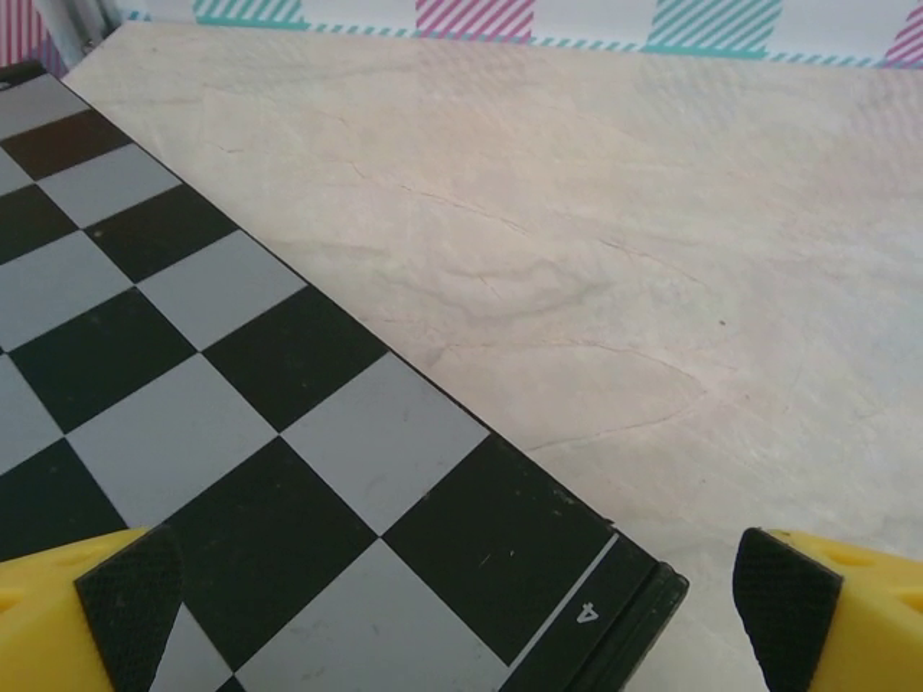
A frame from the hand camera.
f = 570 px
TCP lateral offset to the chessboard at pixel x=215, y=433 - left 6.4 centimetres
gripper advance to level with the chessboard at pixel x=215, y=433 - 5.8 centimetres
